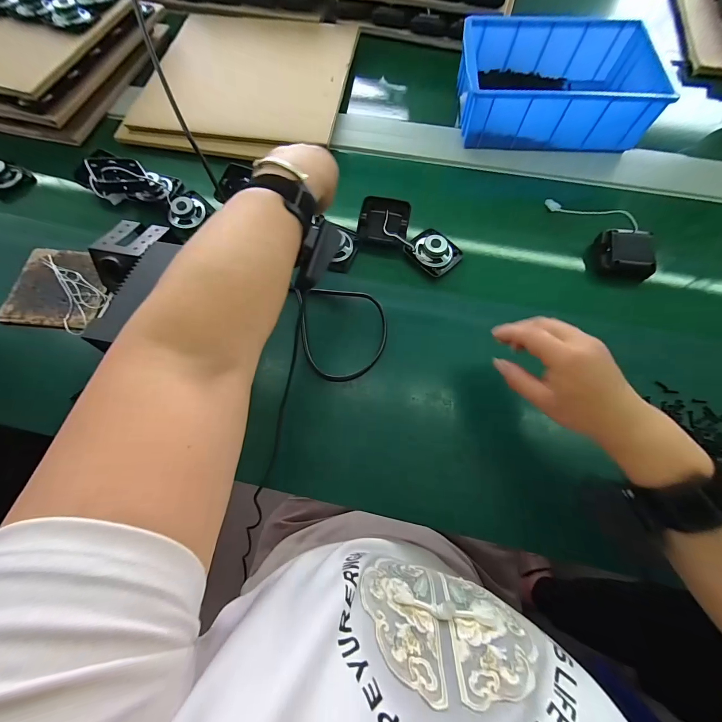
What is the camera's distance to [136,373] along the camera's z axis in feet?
0.557

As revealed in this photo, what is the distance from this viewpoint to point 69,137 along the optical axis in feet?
1.719

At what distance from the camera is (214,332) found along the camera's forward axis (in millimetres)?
203

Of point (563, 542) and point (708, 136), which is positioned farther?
point (708, 136)

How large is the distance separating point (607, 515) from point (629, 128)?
0.570 m

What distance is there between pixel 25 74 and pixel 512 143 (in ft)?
2.517

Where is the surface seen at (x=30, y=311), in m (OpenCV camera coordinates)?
(-0.455, -0.068, 0.422)

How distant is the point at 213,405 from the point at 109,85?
0.745m

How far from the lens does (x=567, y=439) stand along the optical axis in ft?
1.211

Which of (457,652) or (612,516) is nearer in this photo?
(457,652)

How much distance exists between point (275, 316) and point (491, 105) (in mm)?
483

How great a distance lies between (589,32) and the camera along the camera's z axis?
20.25 inches

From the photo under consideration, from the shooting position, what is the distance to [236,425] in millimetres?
212

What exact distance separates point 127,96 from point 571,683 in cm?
102.5

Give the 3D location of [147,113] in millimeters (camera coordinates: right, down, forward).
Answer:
(-382, -442, 547)

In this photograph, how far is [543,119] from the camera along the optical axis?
0.472 m

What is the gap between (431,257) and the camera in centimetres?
44.4

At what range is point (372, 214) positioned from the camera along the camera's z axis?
46.0cm

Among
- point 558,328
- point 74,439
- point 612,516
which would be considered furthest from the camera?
point 612,516

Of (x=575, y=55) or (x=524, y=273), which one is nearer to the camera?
(x=524, y=273)

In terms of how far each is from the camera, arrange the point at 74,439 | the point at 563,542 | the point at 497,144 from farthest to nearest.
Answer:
the point at 497,144
the point at 563,542
the point at 74,439

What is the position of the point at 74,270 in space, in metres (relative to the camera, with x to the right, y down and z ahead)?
(-0.413, -0.130, 0.443)

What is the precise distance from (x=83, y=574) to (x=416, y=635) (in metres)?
0.209
